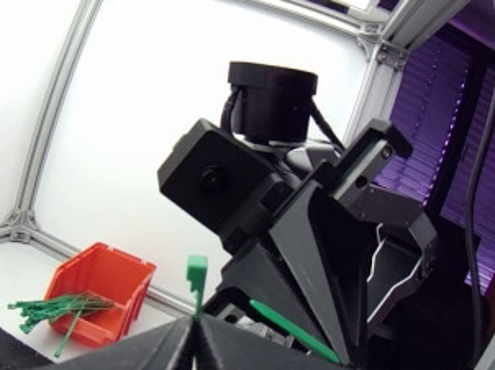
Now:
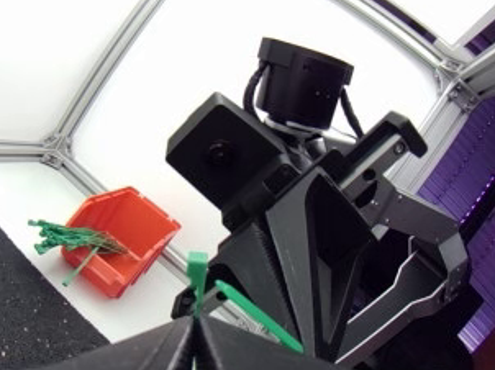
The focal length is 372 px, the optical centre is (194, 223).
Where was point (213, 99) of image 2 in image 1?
moved
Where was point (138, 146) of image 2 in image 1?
[102, 199]
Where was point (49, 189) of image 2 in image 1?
[25, 265]
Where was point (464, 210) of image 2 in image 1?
[436, 157]
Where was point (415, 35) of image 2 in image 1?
[329, 11]
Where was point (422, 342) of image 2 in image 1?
[430, 300]
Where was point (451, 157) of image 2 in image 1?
[408, 112]
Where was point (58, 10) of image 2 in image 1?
out of view
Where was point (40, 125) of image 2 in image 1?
out of view
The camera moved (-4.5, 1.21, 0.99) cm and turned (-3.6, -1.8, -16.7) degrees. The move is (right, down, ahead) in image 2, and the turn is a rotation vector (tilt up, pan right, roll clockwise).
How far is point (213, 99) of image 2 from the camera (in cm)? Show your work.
Match in image 1: it moved, so can't triangulate
Estimated depth ≈ 18.3 cm
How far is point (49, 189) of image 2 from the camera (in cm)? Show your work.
Match in image 1: (25, 265)
Lens distortion: too large to triangulate
Estimated depth ≈ 81.9 cm
